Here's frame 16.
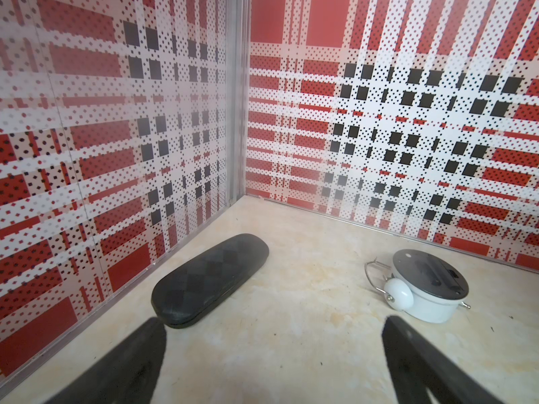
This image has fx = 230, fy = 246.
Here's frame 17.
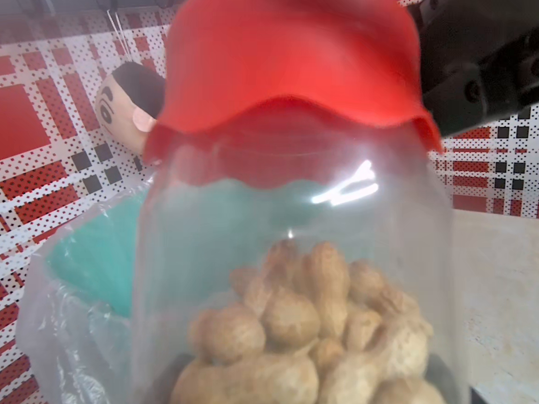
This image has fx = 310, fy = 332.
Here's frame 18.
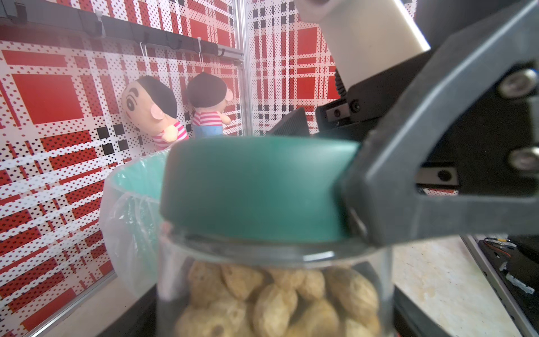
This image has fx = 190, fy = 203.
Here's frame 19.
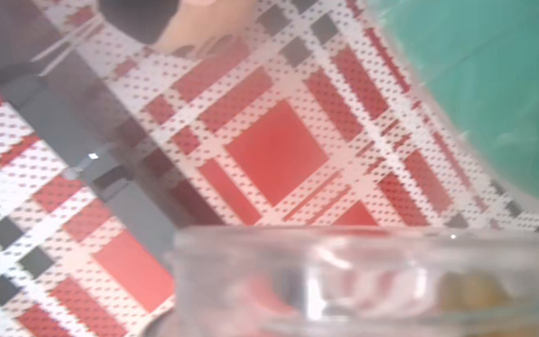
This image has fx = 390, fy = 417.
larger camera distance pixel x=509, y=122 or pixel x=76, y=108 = Pixel x=76, y=108
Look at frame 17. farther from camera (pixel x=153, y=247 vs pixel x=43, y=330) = Pixel x=43, y=330
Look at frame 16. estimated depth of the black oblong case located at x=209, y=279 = 10.8 inches
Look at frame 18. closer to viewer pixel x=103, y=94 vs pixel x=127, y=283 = Pixel x=127, y=283
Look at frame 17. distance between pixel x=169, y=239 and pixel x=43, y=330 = 6.7 inches
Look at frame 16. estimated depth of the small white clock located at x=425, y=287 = 10.7 inches
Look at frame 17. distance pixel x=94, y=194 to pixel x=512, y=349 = 23.2 inches
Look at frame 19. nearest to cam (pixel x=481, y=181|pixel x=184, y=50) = Pixel x=184, y=50
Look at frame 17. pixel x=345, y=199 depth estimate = 2.4 inches
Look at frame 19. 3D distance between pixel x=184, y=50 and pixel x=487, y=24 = 8.0 inches
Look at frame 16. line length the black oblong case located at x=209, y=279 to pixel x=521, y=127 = 21.3 inches
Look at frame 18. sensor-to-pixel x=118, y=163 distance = 17.2 inches
